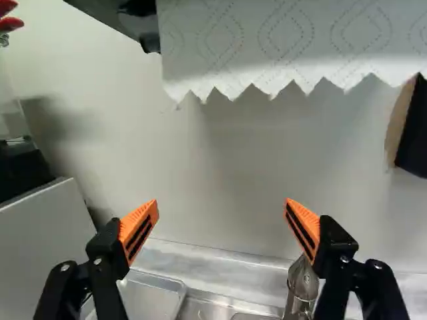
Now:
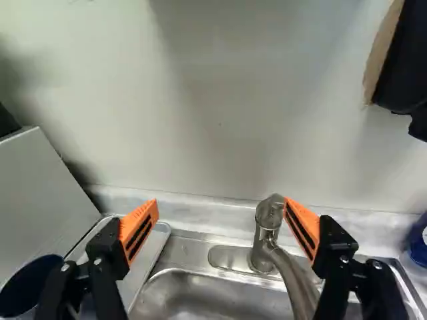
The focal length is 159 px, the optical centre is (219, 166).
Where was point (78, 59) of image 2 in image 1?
[122, 122]
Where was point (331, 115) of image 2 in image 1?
[356, 176]
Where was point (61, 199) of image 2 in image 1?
[79, 249]
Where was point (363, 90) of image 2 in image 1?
[385, 153]
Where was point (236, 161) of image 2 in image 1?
[261, 215]
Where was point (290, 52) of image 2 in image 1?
[313, 123]
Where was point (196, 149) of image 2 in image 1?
[220, 202]
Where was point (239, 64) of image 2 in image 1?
[267, 131]
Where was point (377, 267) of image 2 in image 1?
on the gripper
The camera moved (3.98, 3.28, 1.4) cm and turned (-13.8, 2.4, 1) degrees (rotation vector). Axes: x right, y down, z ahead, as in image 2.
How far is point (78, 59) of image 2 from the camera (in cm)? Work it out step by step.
Match in image 1: (122, 122)
Lens distortion: too large to triangulate
Depth by eye ≈ 30.0 cm
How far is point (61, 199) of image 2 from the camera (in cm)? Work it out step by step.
Match in image 1: (79, 249)
Lens distortion: too large to triangulate
Depth by eye ≈ 37.6 cm
